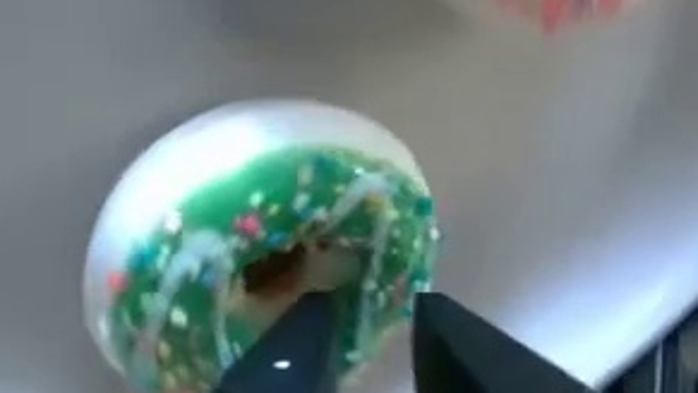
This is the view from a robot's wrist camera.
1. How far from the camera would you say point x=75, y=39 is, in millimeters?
Point x=75, y=39 sits about 87 millimeters away.
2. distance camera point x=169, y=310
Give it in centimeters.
Point x=169, y=310 sits about 10.1 centimeters away.
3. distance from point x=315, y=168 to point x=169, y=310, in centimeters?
About 2.7 centimeters.
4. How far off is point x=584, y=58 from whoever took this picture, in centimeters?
Roughly 12.2 centimeters from the viewpoint.
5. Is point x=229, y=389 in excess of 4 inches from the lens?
no
